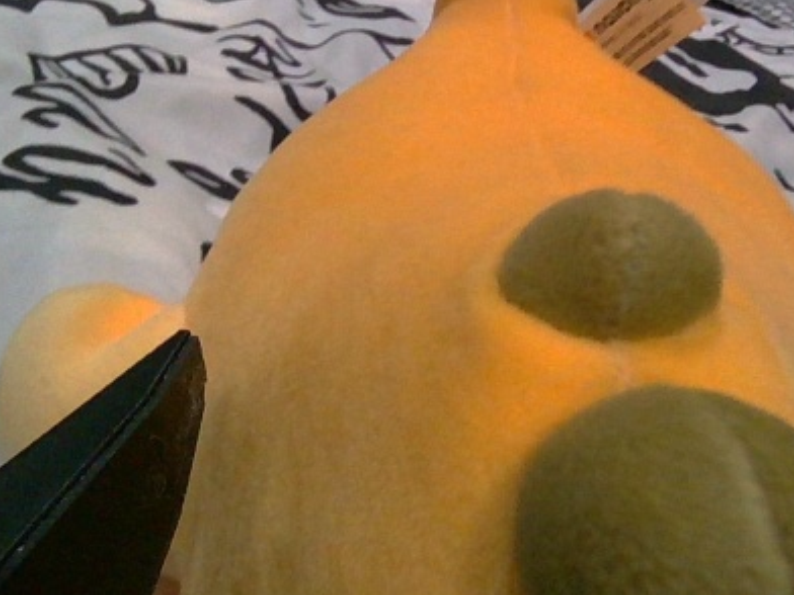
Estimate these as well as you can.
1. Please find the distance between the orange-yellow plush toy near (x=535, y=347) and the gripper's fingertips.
20 millimetres
